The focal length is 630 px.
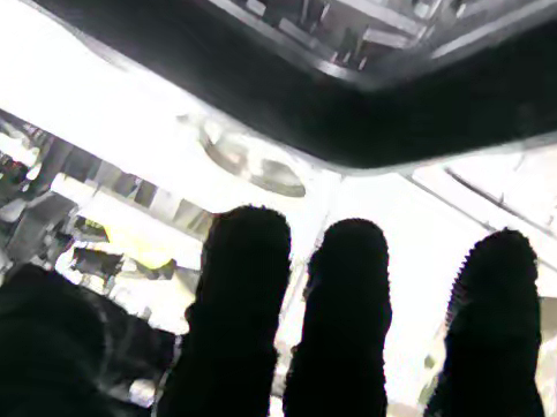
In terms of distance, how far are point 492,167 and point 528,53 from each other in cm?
17.6

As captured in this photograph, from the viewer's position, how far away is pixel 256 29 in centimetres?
37.9

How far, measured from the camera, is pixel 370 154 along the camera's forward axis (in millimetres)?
367

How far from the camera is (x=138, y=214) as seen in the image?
5.818 ft

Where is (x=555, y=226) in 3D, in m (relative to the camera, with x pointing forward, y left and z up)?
(0.489, -0.220, -0.015)

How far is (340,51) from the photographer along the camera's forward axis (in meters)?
0.371

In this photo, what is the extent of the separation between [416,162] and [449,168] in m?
0.155

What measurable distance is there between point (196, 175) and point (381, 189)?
13.92 inches

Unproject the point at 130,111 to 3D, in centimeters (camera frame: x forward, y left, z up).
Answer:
(70.3, 16.0, 10.5)

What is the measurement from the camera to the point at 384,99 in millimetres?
372

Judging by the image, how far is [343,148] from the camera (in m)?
0.384

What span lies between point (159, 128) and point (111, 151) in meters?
0.269

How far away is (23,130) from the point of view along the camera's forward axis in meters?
1.508

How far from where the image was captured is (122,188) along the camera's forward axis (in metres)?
1.731

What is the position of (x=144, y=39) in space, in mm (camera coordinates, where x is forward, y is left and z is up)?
(366, 75, 94)

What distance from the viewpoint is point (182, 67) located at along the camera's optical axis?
0.374 meters
